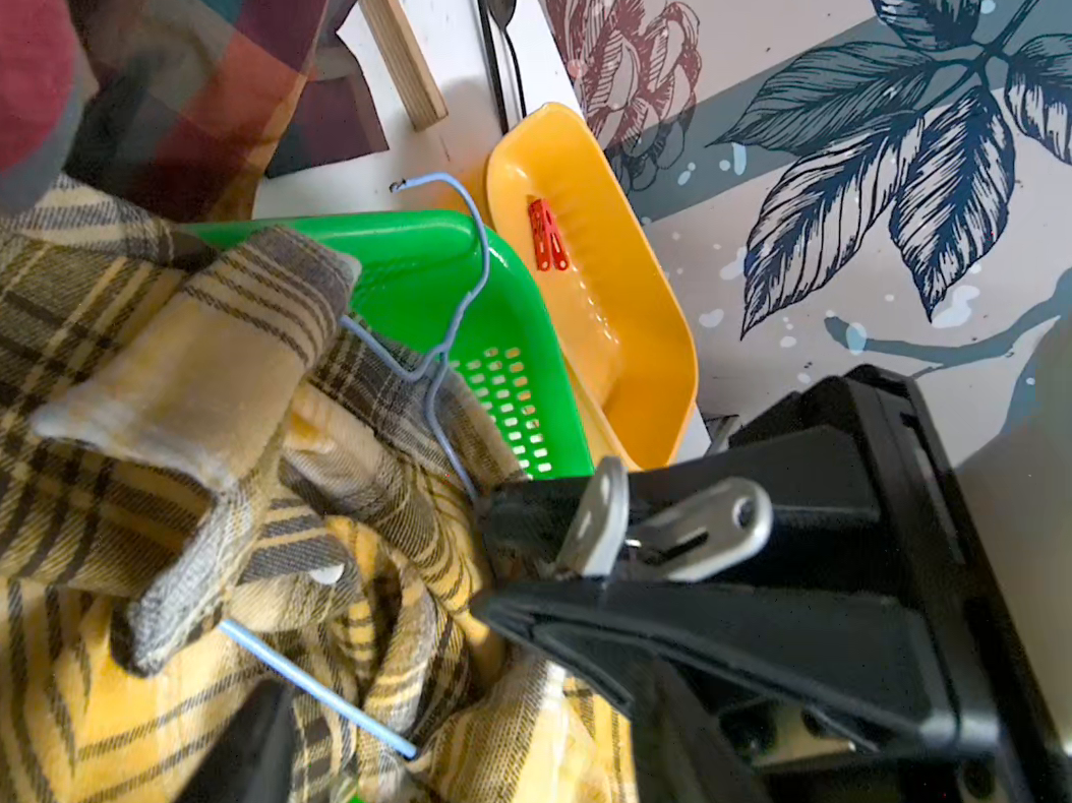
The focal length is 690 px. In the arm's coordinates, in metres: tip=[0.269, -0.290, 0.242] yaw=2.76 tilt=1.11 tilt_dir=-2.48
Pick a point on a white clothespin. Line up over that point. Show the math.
White clothespin: pixel (665, 532)
Where the gripper would land: (114, 676)
Offset right in the picture ≈ 0.054 m
Offset up in the picture ≈ 0.026 m
Picture right, in the arm's axes = (cos(yaw), sin(yaw)) = (cos(2.76), sin(2.76)) = (-0.928, 0.372)
Picture up, in the arm's axes = (-sin(yaw), cos(yaw)) = (-0.372, -0.928)
Move = offset right × picture right + offset up × picture up = 0.054 × (-0.928, 0.372) + 0.026 × (-0.372, -0.928) = (-0.060, -0.004) m
Goal = tip + move = (0.269, -0.290) + (-0.060, -0.004) = (0.209, -0.294) m
Length of the move = √((-0.060)² + (-0.004)²) = 0.060 m
Lined up before moving (within 0.02 m)? 0.060 ≥ 0.02, so no
